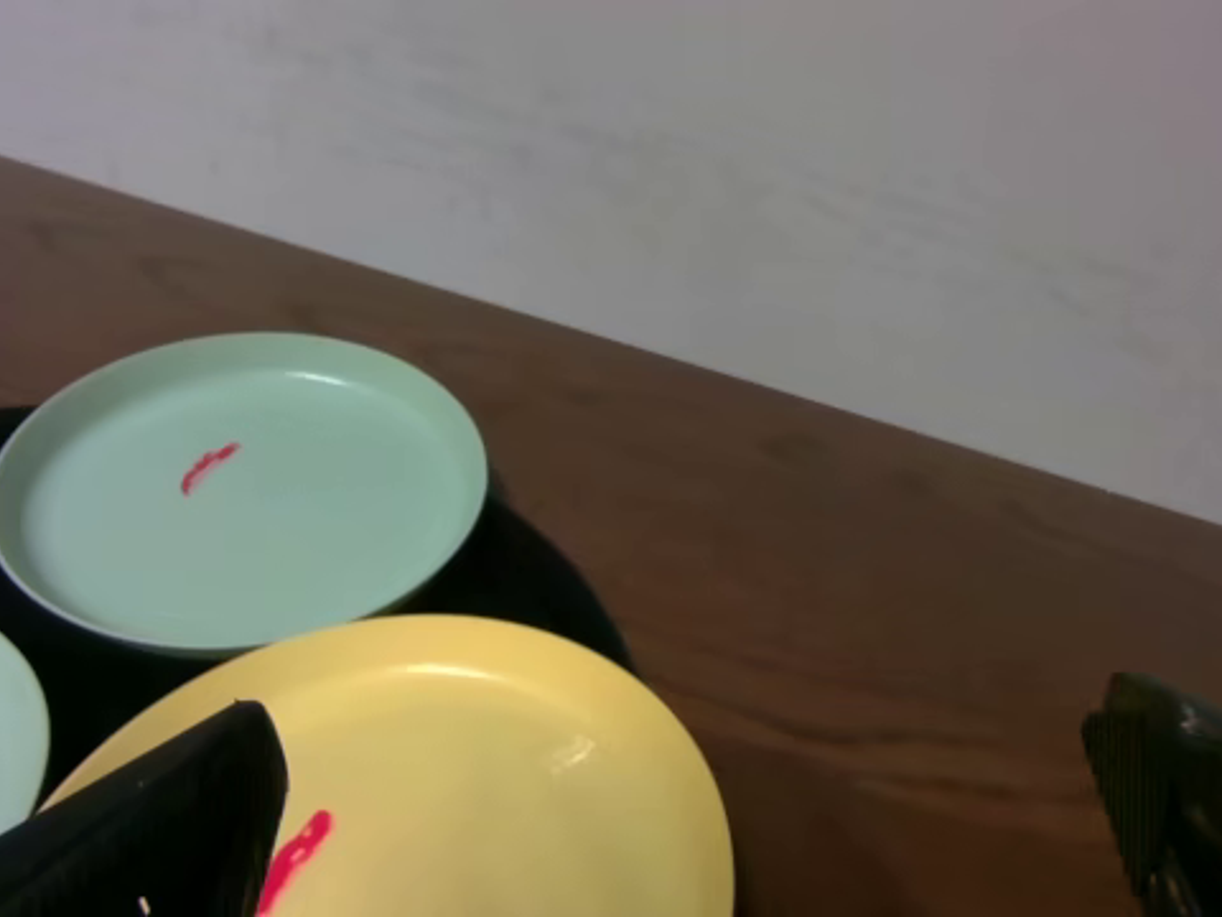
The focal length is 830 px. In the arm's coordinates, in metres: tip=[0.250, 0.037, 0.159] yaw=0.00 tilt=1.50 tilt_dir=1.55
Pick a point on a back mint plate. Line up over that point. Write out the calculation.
Back mint plate: at (235, 492)
Going straight down, the gripper lands: below the picture
Offset right in the picture ≈ -0.151 m
Offset up in the picture ≈ 0.228 m
Picture right, in the arm's axes = (cos(yaw), sin(yaw)) = (cos(0.00), sin(0.00)) = (1.000, 0.000)
Picture up, in the arm's axes = (-sin(yaw), cos(yaw)) = (0.000, 1.000)
Move = offset right × picture right + offset up × picture up = -0.151 × (1.000, 0.000) + 0.228 × (0.000, 1.000) = (-0.151, 0.228) m
New position = tip + move = (0.250, 0.037) + (-0.151, 0.228) = (0.099, 0.265) m
Distance to move = √((-0.151)² + 0.228²) = 0.273 m
Already lined up (within 0.02 m)? 0.273 ≥ 0.02, so no
